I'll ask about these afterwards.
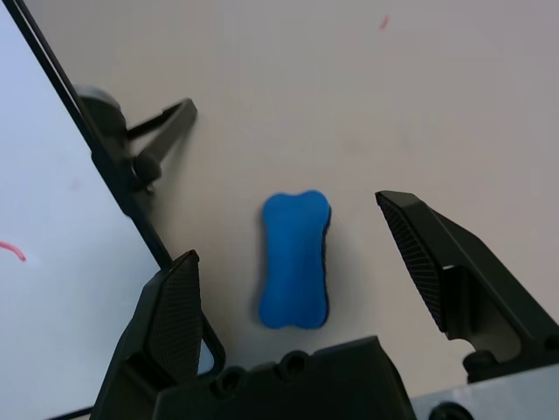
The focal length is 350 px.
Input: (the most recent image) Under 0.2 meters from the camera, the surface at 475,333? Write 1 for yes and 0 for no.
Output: 1
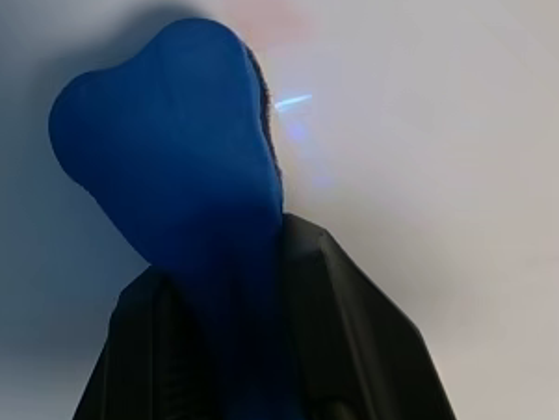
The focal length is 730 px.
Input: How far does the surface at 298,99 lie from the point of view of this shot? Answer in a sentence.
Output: Its depth is about 0.14 meters.
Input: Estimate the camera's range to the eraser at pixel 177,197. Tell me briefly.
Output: Around 0.12 meters.
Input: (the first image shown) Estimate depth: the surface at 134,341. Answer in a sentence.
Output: I'd say 0.08 meters.
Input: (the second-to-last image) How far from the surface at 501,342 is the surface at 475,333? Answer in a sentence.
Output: It's about 0.01 meters.
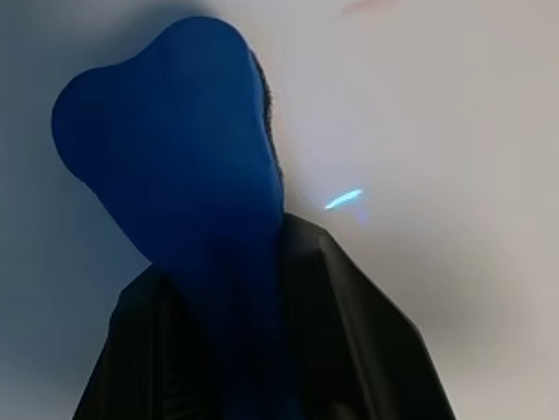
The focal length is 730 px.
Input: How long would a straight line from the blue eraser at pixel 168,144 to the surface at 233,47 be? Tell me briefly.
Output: About 0.02 meters.
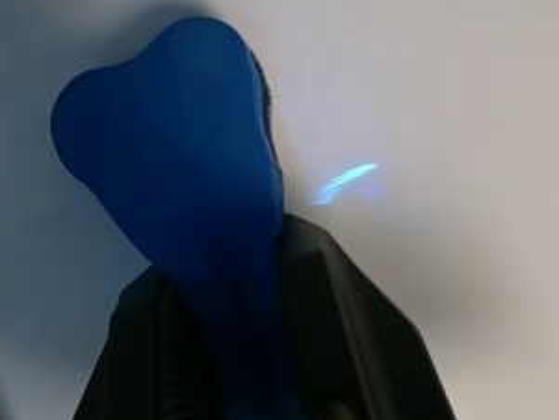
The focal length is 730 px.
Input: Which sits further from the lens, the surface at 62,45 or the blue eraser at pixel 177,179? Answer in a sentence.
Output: It's the surface at 62,45.
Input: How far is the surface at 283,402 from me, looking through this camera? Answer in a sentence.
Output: It's roughly 0.13 meters from the lens.
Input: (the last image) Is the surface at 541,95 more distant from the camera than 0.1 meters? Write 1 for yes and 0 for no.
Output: 1
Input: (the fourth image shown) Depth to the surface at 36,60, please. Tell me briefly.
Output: Around 0.15 meters.
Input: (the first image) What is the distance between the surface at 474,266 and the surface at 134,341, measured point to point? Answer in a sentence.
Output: That's roughly 0.08 meters.
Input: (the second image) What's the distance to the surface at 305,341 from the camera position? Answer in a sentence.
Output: The depth is 0.10 meters.
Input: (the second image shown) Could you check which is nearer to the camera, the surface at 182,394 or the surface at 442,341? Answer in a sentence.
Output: The surface at 182,394 is closest.
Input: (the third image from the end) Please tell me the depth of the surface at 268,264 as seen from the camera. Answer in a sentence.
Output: The surface at 268,264 sits about 0.12 meters away.
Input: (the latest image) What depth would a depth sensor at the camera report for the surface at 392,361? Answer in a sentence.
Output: It's 0.10 meters away.
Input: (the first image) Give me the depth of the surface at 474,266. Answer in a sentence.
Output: I'd say 0.08 meters.
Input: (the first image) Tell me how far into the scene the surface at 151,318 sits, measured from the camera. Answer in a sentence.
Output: It's 0.09 meters away.
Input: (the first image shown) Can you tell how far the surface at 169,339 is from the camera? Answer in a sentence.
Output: I'd estimate 0.09 meters.
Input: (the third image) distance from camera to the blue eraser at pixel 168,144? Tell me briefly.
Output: Roughly 0.12 meters.
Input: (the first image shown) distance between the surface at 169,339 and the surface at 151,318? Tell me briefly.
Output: Around 0.01 meters.
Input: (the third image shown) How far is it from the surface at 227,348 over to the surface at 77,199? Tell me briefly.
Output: approx 0.06 meters
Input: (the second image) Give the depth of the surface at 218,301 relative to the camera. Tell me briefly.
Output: Roughly 0.12 meters from the viewpoint.
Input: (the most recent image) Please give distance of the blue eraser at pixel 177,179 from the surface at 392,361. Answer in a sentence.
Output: That's roughly 0.05 meters.
